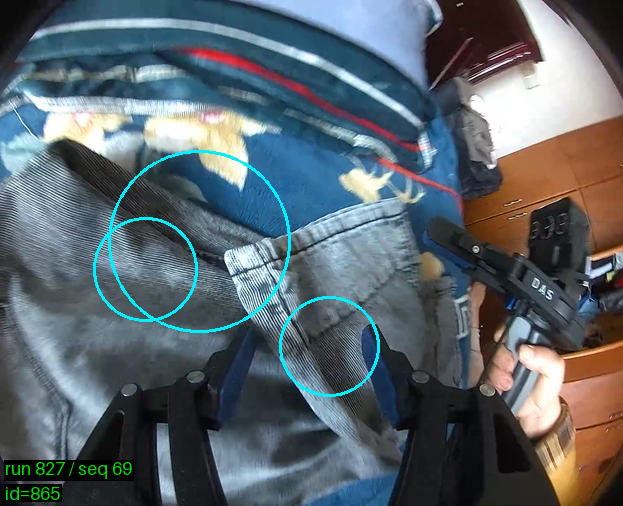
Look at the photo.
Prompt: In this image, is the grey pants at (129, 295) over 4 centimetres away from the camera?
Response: yes

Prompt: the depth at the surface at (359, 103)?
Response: about 20 centimetres

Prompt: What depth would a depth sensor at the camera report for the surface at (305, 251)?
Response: about 15 centimetres

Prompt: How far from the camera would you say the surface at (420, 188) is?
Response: about 28 centimetres

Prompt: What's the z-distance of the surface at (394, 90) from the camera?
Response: about 20 centimetres

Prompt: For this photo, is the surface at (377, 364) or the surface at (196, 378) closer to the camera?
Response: the surface at (196, 378)

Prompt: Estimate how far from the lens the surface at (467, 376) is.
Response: about 35 centimetres

